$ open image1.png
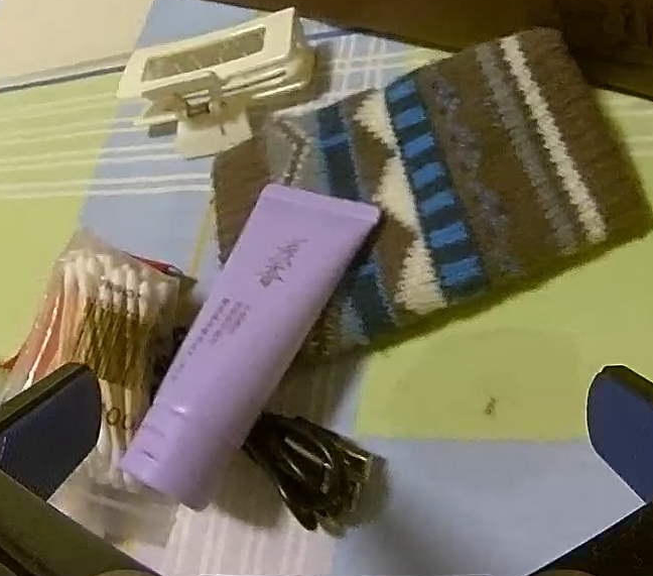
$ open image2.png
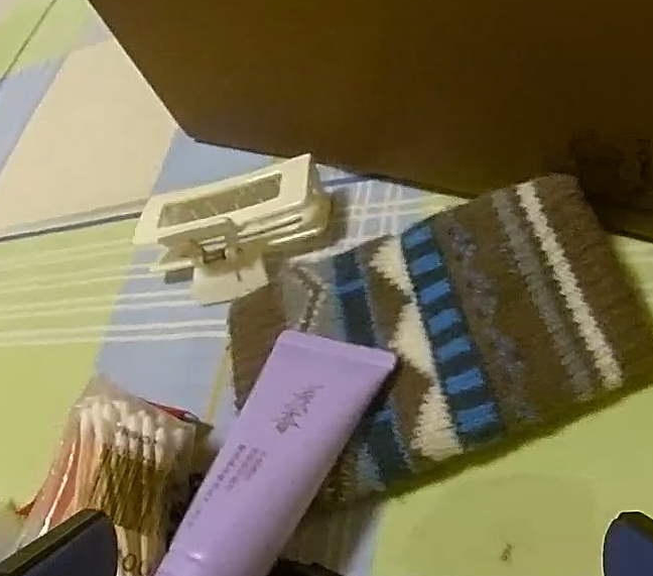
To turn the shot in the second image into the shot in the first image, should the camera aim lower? Yes
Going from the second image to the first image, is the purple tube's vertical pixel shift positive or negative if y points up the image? Positive
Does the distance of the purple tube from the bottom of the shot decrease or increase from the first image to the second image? Decrease
